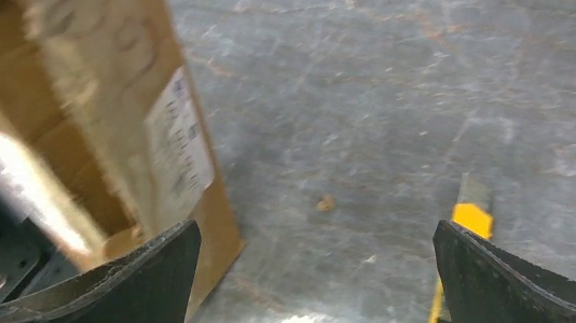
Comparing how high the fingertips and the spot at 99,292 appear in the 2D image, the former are higher.
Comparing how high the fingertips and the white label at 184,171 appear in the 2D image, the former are lower.
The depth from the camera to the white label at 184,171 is 19.4 cm.
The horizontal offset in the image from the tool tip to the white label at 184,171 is 6.1 cm left.
